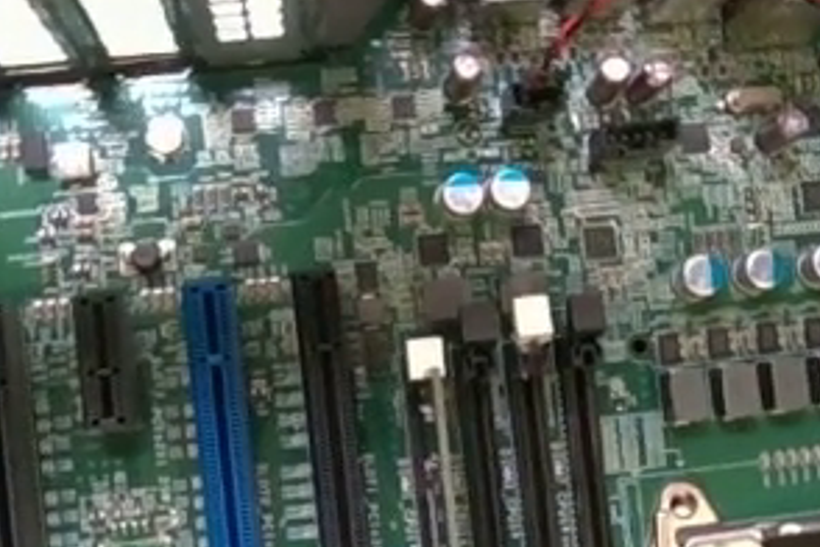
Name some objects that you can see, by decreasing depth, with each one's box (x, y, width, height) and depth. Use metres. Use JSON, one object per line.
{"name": "black expansion slot", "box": [70, 290, 78, 145], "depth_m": 0.204}
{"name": "white plastic connector", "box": [510, 293, 45, 56], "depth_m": 0.201}
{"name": "white plastic connector", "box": [404, 338, 42, 44], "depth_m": 0.197}

